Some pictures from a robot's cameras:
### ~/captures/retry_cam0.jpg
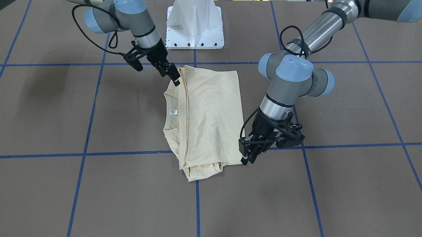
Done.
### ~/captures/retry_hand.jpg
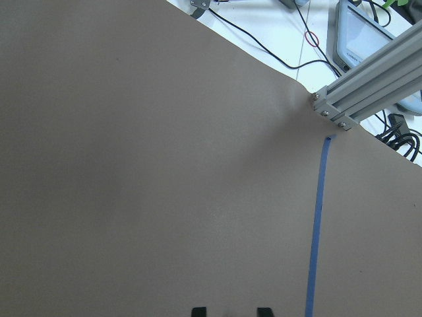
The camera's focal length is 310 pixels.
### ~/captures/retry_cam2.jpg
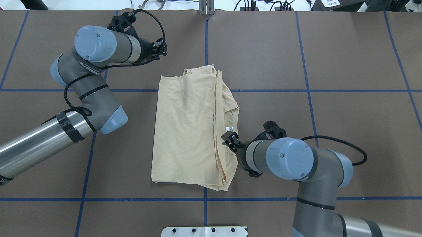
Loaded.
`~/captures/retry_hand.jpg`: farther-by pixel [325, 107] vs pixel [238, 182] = 0.085 meters
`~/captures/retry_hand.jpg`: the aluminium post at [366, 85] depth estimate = 0.369 meters
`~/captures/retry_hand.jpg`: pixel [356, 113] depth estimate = 0.411 meters
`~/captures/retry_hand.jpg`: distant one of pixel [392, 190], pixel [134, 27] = pixel [392, 190]
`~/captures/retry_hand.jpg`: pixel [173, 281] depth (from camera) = 0.261 meters
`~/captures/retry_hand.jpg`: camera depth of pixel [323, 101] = 0.409 meters
